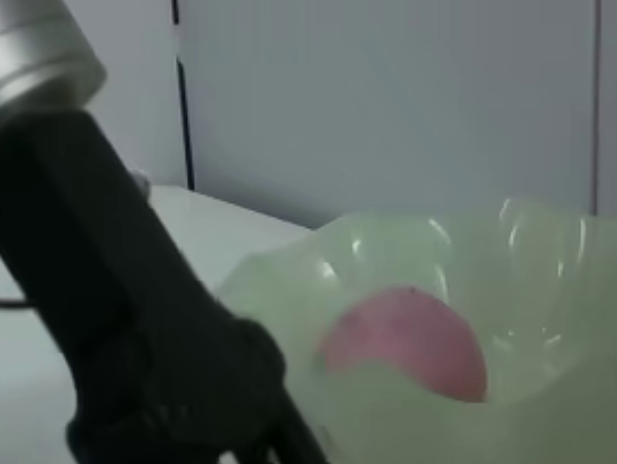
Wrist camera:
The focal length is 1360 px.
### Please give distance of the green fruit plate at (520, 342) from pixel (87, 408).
0.336 m

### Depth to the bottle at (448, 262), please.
no bottle visible

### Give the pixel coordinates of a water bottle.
no water bottle in view

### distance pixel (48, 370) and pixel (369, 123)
0.245 m

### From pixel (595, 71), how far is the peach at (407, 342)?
0.171 m

